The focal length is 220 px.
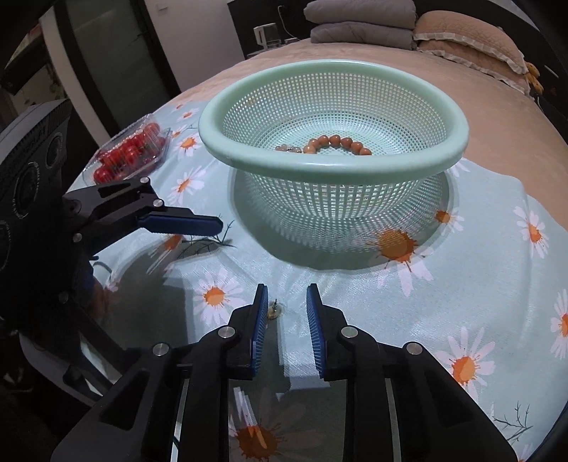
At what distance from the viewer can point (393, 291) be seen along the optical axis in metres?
0.123

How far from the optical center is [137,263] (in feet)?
0.564

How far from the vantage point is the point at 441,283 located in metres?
0.114

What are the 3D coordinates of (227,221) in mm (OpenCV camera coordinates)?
(-46, -12, 179)

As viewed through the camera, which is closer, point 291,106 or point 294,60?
point 291,106

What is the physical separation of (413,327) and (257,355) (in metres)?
0.095

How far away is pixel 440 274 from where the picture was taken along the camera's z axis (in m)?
0.118

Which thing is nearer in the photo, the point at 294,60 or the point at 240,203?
the point at 240,203

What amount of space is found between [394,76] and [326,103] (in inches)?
3.57

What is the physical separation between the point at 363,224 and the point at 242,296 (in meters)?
0.100

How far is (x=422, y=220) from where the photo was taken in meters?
0.144

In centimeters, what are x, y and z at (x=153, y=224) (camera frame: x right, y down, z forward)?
(-8.3, -0.8, 12.3)

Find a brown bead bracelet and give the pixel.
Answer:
[337,141]

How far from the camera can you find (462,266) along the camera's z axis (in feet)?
0.375

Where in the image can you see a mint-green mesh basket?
(458,141)

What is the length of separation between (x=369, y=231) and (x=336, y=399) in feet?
0.371

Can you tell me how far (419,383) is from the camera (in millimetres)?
47

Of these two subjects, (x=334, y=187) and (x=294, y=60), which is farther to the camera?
(x=294, y=60)

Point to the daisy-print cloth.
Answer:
[479, 291]

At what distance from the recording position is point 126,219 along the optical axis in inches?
4.38
